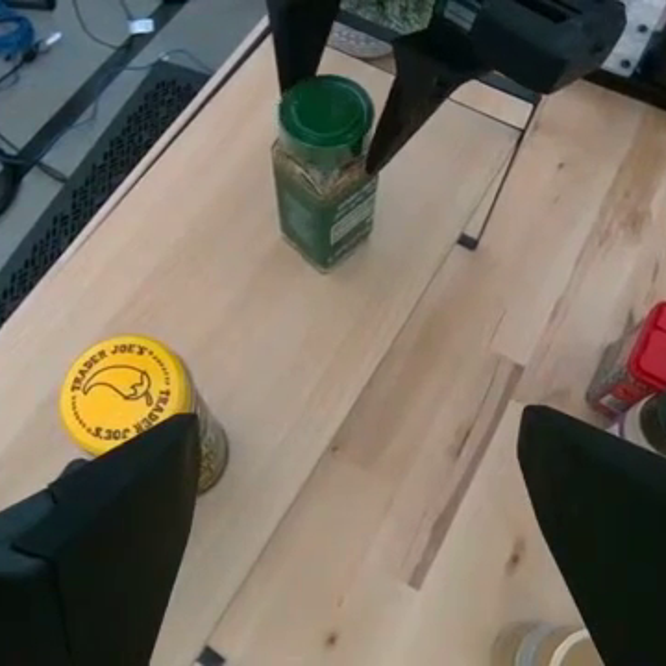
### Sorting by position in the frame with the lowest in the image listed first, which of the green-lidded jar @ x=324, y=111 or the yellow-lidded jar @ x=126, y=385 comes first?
The yellow-lidded jar.

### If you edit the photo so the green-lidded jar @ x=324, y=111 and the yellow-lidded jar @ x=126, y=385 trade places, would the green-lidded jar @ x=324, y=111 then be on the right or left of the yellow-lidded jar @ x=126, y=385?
Left.

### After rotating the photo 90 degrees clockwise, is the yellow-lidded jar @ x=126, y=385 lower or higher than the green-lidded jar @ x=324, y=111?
Higher.

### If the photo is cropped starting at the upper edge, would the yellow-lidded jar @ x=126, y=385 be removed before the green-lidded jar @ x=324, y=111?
No.

